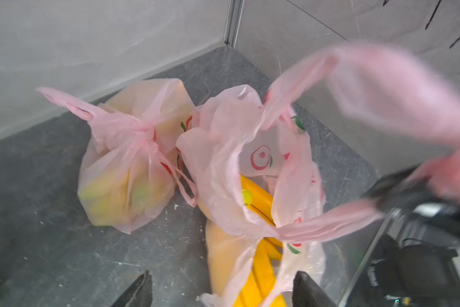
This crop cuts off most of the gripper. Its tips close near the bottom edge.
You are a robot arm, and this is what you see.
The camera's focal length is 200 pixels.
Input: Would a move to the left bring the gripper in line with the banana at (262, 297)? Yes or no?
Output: no
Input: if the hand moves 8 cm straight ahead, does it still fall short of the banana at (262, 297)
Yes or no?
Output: yes
